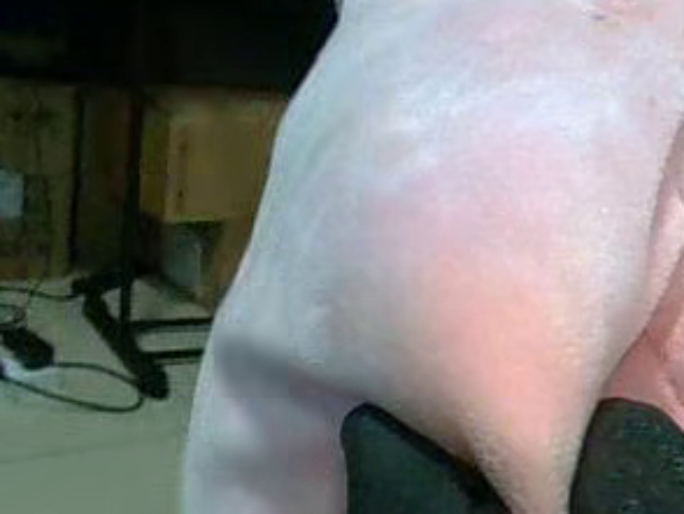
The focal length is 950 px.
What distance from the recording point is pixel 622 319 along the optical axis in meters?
0.082

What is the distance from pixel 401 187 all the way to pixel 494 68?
2.6 centimetres

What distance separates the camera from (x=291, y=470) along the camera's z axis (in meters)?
0.103

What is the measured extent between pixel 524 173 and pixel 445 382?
0.97 inches

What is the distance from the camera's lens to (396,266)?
8.8cm

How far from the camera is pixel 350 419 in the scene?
0.083 meters

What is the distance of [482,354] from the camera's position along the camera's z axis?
0.251 feet

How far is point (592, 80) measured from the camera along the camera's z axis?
0.110m

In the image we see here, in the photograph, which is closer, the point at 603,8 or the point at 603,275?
the point at 603,275

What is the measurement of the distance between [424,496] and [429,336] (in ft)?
0.054

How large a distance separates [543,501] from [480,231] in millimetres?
26

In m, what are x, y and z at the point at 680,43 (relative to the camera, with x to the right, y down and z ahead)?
(0.050, -0.031, 0.138)

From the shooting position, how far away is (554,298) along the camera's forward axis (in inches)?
3.11

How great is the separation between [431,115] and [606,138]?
19 mm

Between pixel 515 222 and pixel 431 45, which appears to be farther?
pixel 431 45

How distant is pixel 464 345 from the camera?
3.06 inches

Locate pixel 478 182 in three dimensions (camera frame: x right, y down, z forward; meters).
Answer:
(0.013, -0.007, 0.091)

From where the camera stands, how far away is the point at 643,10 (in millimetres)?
143

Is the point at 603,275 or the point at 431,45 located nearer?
the point at 603,275

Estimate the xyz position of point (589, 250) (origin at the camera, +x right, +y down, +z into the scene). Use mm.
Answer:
(22, -1, 84)
